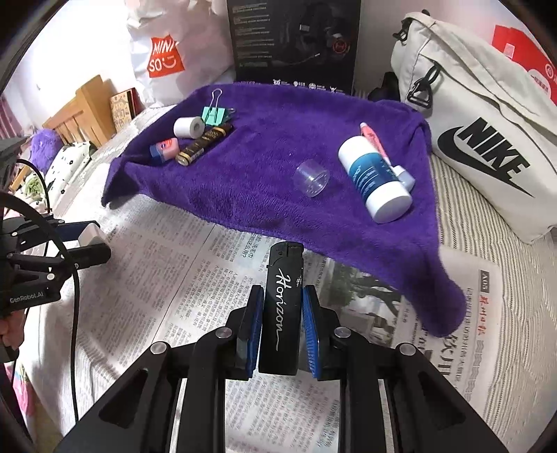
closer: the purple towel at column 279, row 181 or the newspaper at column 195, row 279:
newspaper
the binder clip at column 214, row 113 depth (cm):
24
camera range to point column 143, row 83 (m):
0.28
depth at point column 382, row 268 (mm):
134
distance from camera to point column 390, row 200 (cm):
14
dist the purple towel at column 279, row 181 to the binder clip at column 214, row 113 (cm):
16
